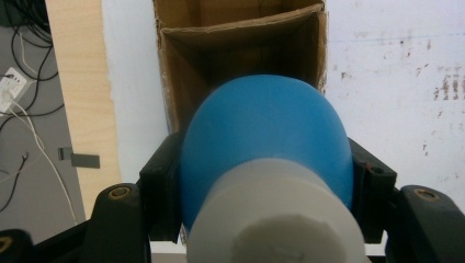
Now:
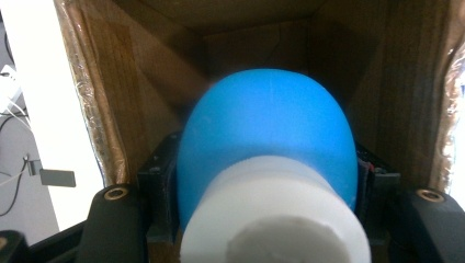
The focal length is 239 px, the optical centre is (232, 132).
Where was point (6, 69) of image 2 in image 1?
[10, 71]
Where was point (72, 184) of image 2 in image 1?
[97, 166]
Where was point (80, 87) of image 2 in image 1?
[163, 85]
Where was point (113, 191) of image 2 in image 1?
on the gripper
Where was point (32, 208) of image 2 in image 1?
[28, 206]
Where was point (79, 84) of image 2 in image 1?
[162, 84]
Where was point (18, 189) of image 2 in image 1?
[15, 186]
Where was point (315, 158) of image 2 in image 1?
moved
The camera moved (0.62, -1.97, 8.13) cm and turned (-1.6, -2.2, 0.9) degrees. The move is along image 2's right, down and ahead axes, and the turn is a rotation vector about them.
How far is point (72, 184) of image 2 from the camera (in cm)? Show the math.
Match in image 1: (97, 166)
Lens distortion: small
With the camera's turn undone = (97, 166) rotated by (1.6, 2.2, -0.9) degrees = (110, 161)
Disparity in x = 110 - 72 = 38 px
Pixels from centre = 110 - 232 = -122 px
Depth = (focal length * move right - pixels from centre * move ahead) / disparity = (239 * 0.62 - (-122) * 8.13) / 38 = (148.18 - (-991.86)) / 38 = 1140.04 / 38 = 30.0 cm
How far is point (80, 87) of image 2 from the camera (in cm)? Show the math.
Match in image 1: (163, 85)
Lens distortion: small
With the camera's turn undone = (163, 85) rotated by (1.6, 2.2, -0.9) degrees = (172, 80)
Disparity in x = 172 - 80 = 92 px
Pixels from centre = 172 - 232 = -60 px
Depth = (focal length * move right - pixels from centre * move ahead) / disparity = (239 * 0.62 - (-60) * 8.13) / 92 = (148.18 - (-487.8)) / 92 = 635.98 / 92 = 6.9 cm
